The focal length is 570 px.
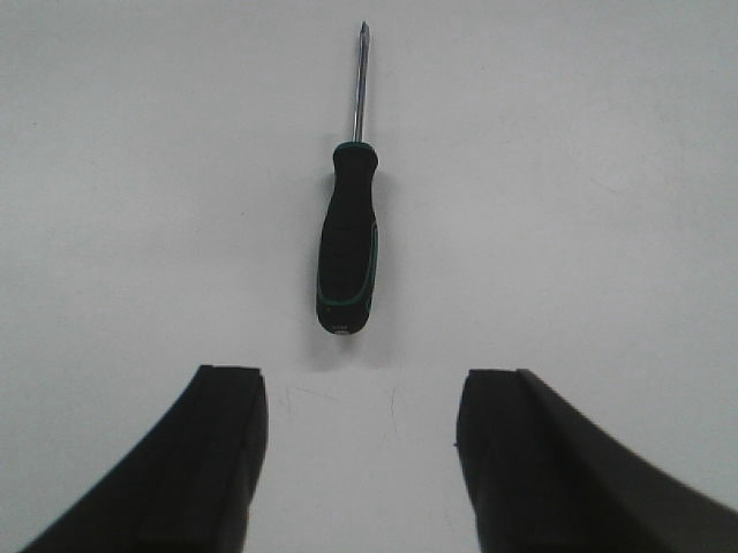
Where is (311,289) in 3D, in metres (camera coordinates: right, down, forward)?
(-0.030, 0.018, 0.301)

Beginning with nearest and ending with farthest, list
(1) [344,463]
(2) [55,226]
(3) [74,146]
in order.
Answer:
(1) [344,463] < (2) [55,226] < (3) [74,146]

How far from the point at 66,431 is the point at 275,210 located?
150 millimetres

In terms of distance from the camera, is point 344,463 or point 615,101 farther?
point 615,101

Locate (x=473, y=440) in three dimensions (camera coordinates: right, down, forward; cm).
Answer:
(1.9, 3.3, 10.3)

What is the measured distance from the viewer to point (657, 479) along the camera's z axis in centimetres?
7.8

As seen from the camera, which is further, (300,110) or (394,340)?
(300,110)

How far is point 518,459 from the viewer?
0.089 m

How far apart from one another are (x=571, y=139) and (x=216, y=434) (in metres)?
0.298

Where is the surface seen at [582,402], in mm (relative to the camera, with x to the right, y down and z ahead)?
(102, 71, 276)

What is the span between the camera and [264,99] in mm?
351

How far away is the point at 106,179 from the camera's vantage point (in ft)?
1.085

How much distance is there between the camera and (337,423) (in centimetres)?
27.3

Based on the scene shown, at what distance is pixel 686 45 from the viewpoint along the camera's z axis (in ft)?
1.184

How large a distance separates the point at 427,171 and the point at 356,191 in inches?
2.13

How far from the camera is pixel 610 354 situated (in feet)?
0.934

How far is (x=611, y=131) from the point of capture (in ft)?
1.104

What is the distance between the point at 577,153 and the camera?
0.331m

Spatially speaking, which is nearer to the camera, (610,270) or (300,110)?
(610,270)

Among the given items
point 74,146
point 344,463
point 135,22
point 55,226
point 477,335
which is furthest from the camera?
point 135,22

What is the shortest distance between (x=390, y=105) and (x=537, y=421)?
277 mm

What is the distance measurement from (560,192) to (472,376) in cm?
23.4

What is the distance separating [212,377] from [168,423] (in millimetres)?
15
